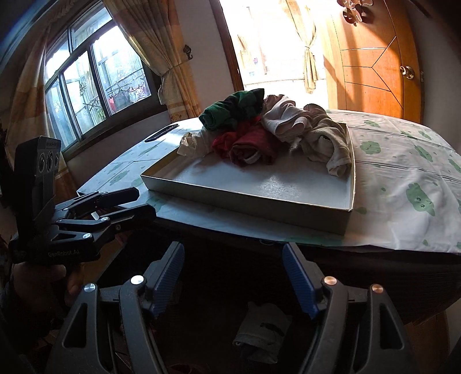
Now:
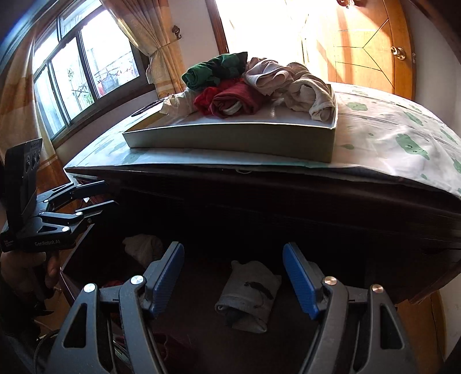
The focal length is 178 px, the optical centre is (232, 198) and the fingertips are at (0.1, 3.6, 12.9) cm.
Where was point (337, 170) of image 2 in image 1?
[349, 247]
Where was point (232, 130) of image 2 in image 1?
[254, 200]
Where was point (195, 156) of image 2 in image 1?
[219, 220]
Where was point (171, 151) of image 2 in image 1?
[194, 207]
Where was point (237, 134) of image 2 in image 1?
[260, 205]
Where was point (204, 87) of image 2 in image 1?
[221, 130]
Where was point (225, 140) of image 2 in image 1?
[248, 207]
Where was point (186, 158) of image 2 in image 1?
[210, 221]
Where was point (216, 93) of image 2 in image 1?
[235, 141]
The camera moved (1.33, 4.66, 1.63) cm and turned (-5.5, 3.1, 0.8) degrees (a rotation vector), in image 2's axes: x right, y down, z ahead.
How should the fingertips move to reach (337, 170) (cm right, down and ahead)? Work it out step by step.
Same point in image 1: (349, 247)
Lens distortion: too large to triangulate
Depth by eye: about 11.5 cm
Right of the camera: about 7.9 cm
Down from the camera: about -2.1 cm
From the fingertips = (right, down, depth) - fingertips = (7.9, -2.1, 11.5) - (0.1, 3.6, 12.9) = (7.8, -5.7, -1.4) cm
Would closing now pinch that exact spot? no
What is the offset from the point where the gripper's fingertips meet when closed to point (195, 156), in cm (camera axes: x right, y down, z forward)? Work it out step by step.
Same point in image 1: (219, 220)
Lens distortion: small
Without the rotation = (219, 220) rotated by (5.5, -3.1, -0.8) degrees = (210, 203)
Shift in y = 203 - 156 = 47 px
Pixels from centre = 203 - 198 = 5 px
Depth = (focal length * move down - pixels from centre * move ahead) / shift = (178 * 4.66 - 5 * 1.63) / 47 = (829.48 - 8.15) / 47 = 821.33 / 47 = 17.5 cm
Right of the camera: about -3.7 cm
Down from the camera: about -4.3 cm
From the fingertips = (right, down, depth) - fingertips = (-3.7, -4.3, 17.5) - (0.1, 3.6, 12.9) = (-3.8, -7.9, 4.6) cm
Would closing now pinch that exact spot? no
